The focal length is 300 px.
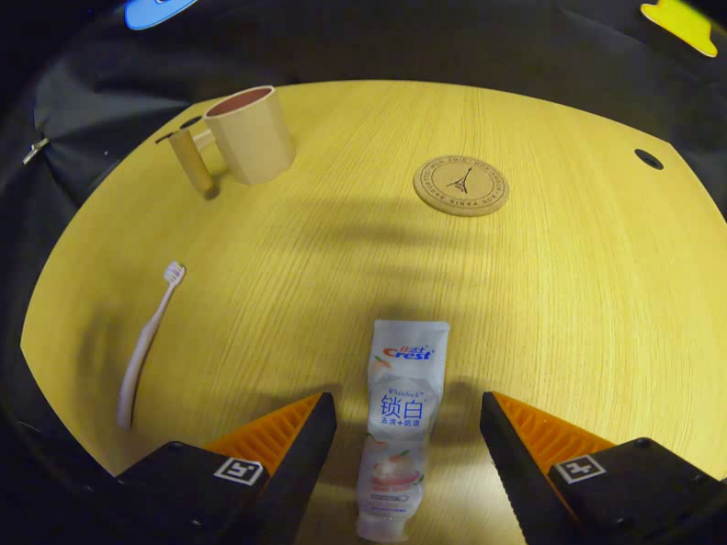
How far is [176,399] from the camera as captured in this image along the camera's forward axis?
7.27 inches

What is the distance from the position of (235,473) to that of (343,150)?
0.353 m

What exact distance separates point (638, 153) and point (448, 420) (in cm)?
52.2

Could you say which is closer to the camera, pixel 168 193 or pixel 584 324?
pixel 584 324

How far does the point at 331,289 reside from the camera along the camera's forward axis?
0.224 m

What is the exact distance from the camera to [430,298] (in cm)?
20.9

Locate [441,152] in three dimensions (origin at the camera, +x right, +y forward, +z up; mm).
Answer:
(86, 308, 159)

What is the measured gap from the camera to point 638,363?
0.478 ft

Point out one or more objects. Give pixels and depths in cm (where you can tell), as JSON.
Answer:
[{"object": "coaster", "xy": [461, 184], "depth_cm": 26.8}, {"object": "cup", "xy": [249, 134], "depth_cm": 25.1}, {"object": "toothbrush", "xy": [135, 368]}, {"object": "white toothpaste tube", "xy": [398, 421]}]

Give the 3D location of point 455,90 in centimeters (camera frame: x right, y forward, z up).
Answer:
(14.7, 40.9, 36.3)

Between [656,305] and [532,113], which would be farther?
[532,113]

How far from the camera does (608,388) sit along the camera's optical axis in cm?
14.4

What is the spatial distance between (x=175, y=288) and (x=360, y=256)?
182 mm

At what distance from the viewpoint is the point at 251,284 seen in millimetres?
235

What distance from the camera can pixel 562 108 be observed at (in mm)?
359

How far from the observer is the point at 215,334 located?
0.701ft

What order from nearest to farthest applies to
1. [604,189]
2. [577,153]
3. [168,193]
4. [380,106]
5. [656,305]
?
[656,305], [604,189], [577,153], [168,193], [380,106]

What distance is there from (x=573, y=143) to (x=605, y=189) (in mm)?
111
